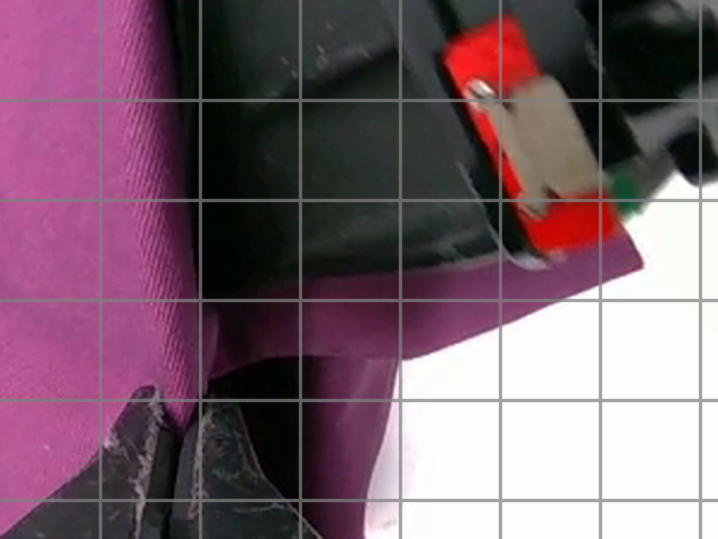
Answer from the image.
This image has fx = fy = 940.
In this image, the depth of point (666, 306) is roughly 215 mm.
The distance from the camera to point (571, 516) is 232 mm.
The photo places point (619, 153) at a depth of 75 mm.
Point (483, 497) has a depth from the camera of 236 mm.
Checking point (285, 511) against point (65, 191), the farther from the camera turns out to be point (65, 191).
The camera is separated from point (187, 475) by 110 mm.
